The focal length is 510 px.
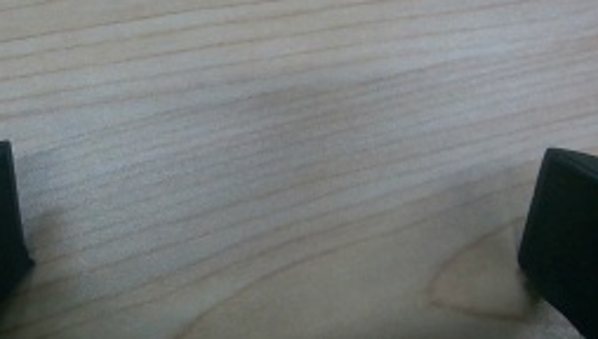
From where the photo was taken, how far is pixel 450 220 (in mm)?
105

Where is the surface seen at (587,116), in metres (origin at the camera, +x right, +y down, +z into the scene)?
(0.061, -0.011, 0.118)

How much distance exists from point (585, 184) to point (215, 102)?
6.6cm

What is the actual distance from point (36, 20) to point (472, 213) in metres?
0.102

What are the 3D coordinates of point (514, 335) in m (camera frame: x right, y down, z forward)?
(0.038, 0.029, 0.098)

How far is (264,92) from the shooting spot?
0.359ft

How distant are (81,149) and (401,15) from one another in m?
0.078

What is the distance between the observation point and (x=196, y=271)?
0.093 metres

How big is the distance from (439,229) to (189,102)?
0.184 feet

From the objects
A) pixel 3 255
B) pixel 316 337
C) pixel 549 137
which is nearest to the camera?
pixel 3 255

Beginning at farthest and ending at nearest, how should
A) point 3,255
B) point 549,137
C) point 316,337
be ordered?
1. point 549,137
2. point 316,337
3. point 3,255

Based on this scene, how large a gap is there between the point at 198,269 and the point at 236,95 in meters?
0.038

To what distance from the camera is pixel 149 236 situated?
94mm

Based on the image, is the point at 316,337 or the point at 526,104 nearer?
the point at 316,337

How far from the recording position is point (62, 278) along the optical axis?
0.089 metres

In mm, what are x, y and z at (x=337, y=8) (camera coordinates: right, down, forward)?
(9, -38, 120)

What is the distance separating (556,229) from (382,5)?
0.064 m

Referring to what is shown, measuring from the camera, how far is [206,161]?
4.00 inches

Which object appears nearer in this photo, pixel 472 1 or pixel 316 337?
pixel 316 337

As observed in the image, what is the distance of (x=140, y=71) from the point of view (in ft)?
0.351

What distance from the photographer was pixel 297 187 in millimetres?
103

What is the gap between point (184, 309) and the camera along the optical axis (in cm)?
9.1

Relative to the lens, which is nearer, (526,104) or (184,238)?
(184,238)
